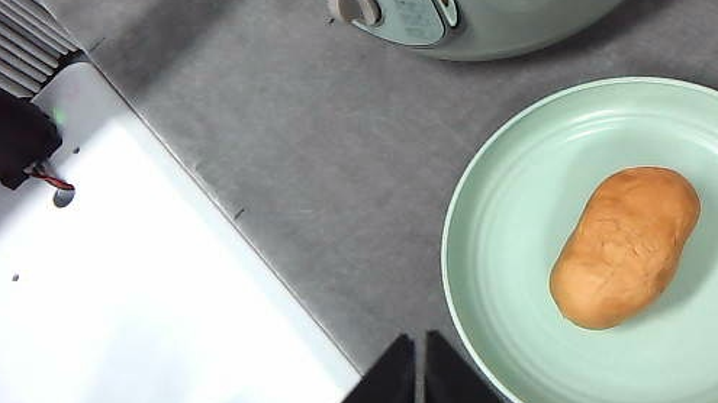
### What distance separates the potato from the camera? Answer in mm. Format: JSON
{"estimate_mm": 315}

